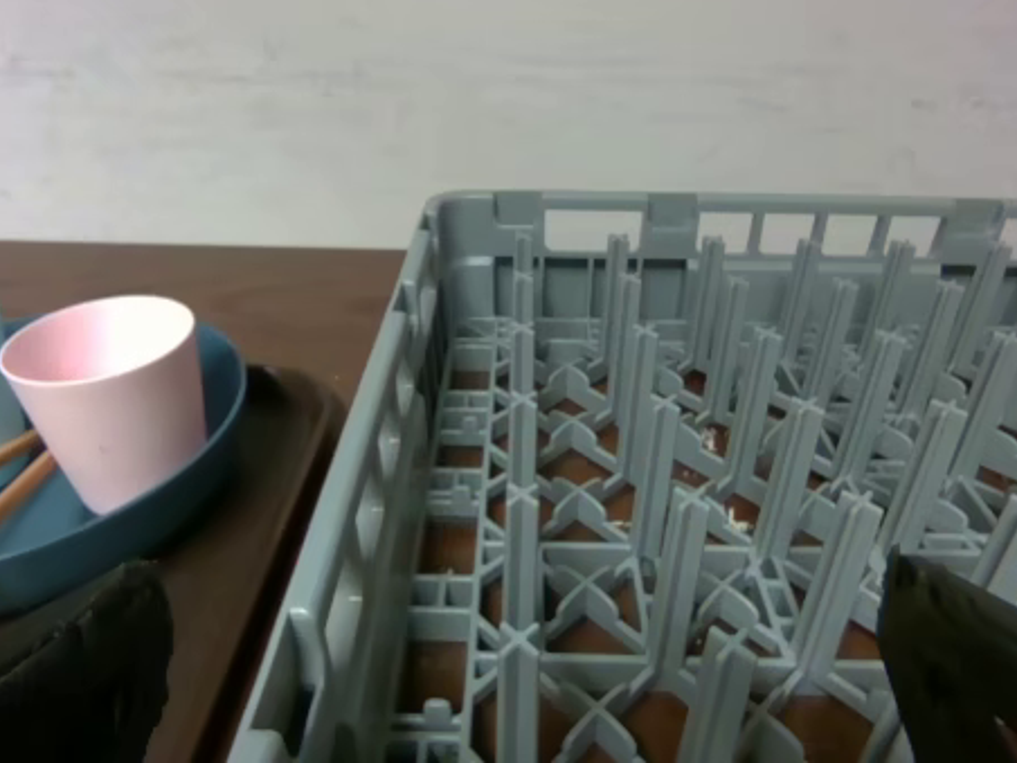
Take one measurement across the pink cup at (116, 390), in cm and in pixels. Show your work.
Physical size: about 7.1 cm
Endpoints: (40, 436), (197, 342)
Size in the image = sqrt((197 - 40)^2 + (436 - 342)^2) = 183 px
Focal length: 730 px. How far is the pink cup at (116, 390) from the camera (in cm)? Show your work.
Distance = focal length * physical size / size in the image = 730 * 7.1 / 183 = 28.3 cm
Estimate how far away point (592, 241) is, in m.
0.481
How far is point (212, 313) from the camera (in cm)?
51.4
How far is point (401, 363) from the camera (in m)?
0.303
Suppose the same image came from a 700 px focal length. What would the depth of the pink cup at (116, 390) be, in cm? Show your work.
Distance = focal length * physical size / size in the image = 700 * 7.1 / 183 = 27.2 cm
